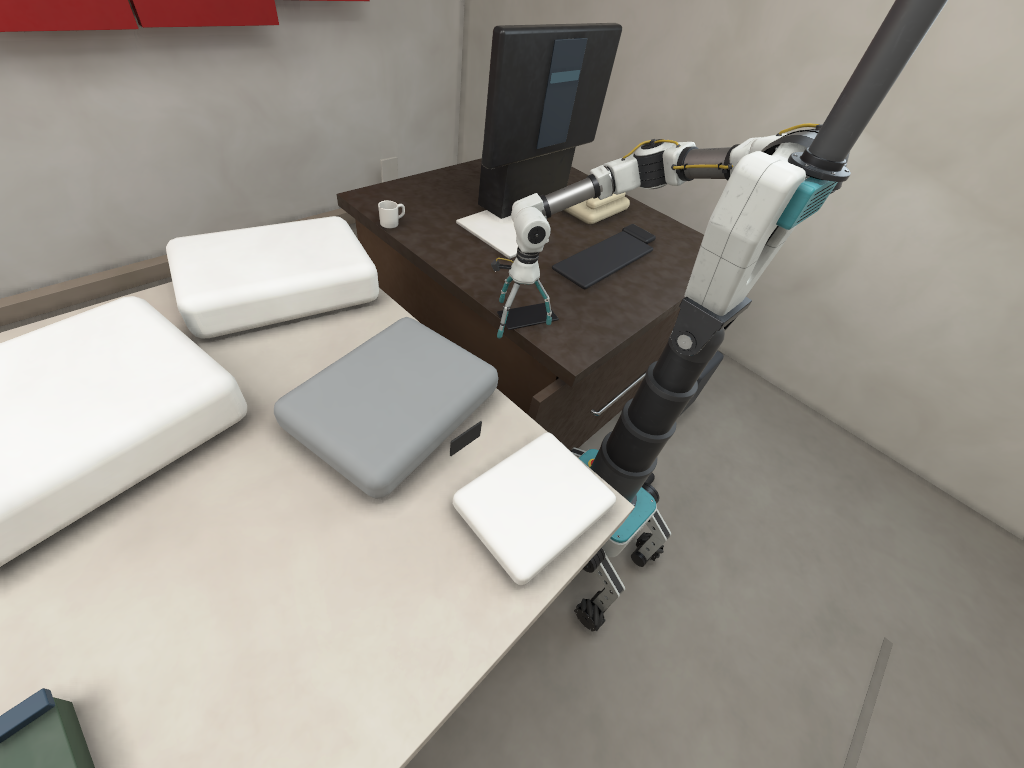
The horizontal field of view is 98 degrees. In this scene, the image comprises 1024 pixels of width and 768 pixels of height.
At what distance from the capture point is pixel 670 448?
2.13 metres

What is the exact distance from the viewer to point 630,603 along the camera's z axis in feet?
5.33

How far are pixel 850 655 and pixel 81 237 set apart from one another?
3.74 metres

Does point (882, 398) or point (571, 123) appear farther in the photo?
point (882, 398)

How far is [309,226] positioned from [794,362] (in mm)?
2400

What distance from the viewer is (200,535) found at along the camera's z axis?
0.82 metres

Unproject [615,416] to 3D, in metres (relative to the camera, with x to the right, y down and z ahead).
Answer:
(0.512, 0.161, 2.221)

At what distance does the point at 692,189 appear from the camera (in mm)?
2366

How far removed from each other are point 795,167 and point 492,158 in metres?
1.11

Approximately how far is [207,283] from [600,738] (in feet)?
5.47

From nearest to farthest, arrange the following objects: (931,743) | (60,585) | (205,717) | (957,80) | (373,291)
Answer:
(205,717), (60,585), (373,291), (931,743), (957,80)

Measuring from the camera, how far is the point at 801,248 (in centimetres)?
213.8

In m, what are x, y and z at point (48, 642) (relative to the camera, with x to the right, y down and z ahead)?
(-0.706, 0.394, 0.683)

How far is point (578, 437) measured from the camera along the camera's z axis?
1.87 metres

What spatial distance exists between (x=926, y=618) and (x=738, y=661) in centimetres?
85.4

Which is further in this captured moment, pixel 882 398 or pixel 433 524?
pixel 882 398

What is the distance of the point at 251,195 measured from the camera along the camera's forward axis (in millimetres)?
2598

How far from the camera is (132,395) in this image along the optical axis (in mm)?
833

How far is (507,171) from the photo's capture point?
1655mm

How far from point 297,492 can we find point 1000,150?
2473 millimetres

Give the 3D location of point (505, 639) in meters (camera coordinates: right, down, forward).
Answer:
(-0.011, 0.440, 0.772)

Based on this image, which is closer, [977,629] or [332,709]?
[332,709]

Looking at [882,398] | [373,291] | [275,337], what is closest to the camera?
[275,337]
